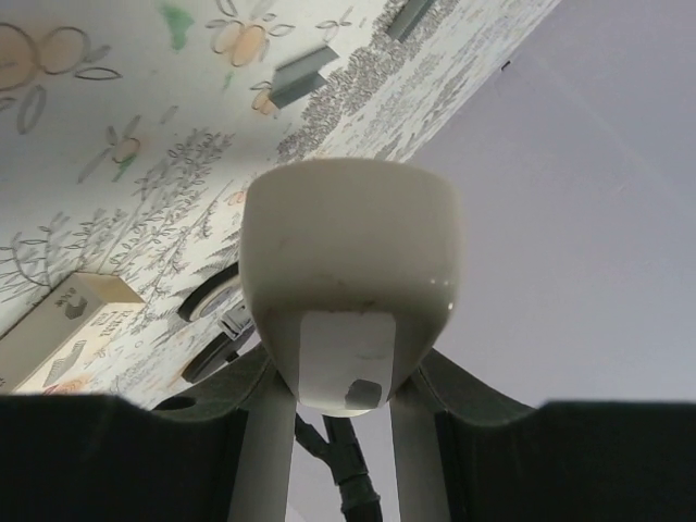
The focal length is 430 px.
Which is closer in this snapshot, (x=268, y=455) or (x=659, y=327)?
(x=268, y=455)

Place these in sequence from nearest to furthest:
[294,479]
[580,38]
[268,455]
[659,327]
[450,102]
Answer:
1. [268,455]
2. [450,102]
3. [580,38]
4. [659,327]
5. [294,479]

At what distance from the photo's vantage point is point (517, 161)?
60.0cm

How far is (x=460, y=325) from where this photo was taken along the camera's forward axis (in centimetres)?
66.7

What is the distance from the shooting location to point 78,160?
0.100 meters

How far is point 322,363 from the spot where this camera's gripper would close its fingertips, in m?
0.066

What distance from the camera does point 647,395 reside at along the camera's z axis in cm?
61.9

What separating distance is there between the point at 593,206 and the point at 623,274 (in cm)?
10.7

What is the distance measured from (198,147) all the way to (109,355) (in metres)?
0.155

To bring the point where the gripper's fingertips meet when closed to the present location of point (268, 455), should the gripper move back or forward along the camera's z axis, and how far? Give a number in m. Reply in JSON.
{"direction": "back", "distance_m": 0.063}

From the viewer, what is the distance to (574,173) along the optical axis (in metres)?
0.586

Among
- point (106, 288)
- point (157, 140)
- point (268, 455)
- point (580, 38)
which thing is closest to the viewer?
point (268, 455)

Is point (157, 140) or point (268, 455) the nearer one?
point (268, 455)

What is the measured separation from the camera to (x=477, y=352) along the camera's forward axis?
66.9 cm

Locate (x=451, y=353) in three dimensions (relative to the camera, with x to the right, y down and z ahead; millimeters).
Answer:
(165, 140, 680)

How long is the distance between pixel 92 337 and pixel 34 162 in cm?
7.8

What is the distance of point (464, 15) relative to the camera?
252mm

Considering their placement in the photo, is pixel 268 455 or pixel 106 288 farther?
pixel 106 288

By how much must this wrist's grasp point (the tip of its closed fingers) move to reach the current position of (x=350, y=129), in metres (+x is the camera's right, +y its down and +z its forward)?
(0.003, -0.100, 0.104)

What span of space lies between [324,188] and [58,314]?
0.118 m

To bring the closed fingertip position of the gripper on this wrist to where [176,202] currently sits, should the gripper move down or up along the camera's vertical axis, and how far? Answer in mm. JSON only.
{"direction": "up", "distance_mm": 42}

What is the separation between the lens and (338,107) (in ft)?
0.685

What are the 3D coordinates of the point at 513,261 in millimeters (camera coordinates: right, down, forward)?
(244, -6, 629)

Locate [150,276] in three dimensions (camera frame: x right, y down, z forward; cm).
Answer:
(-8.9, 0.5, 19.1)

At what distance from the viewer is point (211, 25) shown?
9.9cm

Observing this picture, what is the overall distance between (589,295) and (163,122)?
0.643m

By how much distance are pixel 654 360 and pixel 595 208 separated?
23.8cm
